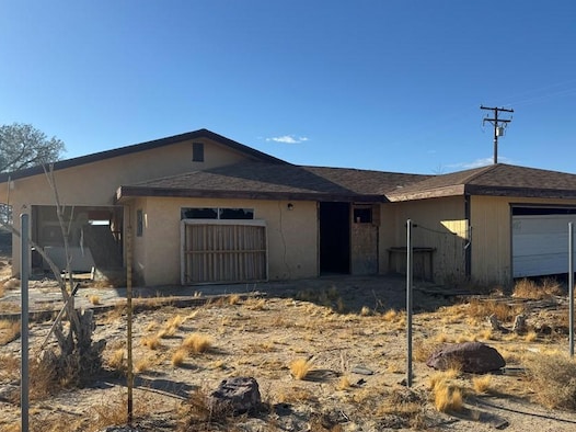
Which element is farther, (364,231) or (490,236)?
(364,231)

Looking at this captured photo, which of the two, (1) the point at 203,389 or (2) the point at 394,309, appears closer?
(1) the point at 203,389

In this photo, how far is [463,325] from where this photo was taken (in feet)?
30.5

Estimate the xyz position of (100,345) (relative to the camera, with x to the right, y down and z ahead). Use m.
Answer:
(-2.34, 1.62, 6.15)

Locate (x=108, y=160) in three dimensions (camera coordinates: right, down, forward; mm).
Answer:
(-6367, -1963, 17725)

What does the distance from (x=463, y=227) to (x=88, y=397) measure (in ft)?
36.7

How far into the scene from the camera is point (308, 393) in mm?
5300

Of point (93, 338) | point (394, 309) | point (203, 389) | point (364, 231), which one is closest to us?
point (203, 389)

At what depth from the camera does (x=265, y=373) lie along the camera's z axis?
614cm

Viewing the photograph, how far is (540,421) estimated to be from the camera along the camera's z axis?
14.8 feet

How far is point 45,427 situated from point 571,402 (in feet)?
16.7

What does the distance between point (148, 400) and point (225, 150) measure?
1532 cm

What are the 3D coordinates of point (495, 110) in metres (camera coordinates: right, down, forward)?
(13.94, -7.09, 32.10)

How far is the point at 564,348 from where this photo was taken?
7309 mm

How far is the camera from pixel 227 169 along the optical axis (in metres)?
17.8

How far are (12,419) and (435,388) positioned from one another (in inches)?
169

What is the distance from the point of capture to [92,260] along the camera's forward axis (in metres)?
19.9

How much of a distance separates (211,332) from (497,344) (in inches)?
192

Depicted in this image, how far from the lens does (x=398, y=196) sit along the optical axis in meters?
15.9

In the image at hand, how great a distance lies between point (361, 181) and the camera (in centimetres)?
1815

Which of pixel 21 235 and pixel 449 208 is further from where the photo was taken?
pixel 449 208

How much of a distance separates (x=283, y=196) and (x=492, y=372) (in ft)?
31.9

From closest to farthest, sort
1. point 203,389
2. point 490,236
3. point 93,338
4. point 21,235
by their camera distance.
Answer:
point 21,235 < point 203,389 < point 93,338 < point 490,236
